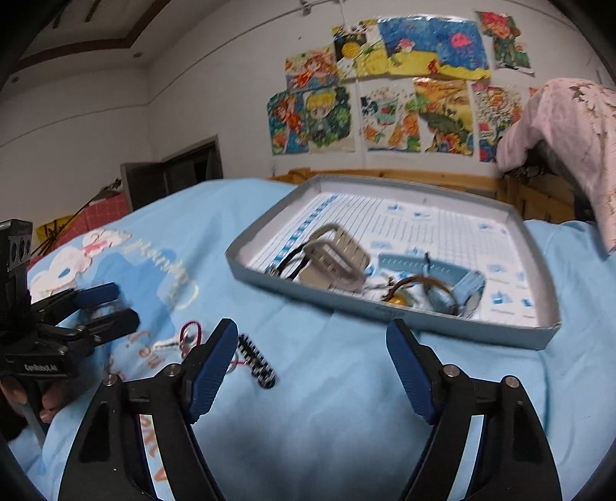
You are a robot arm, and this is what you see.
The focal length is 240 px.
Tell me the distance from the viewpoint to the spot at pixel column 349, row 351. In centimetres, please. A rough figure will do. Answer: 17 cm
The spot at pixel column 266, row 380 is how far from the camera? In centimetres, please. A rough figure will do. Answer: 15 cm
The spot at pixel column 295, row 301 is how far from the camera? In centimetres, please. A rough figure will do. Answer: 22 cm
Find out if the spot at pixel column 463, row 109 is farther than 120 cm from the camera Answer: No
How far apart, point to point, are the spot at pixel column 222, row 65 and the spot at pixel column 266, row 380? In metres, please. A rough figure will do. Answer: 1.81 m
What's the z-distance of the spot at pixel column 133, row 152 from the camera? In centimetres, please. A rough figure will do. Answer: 172 cm
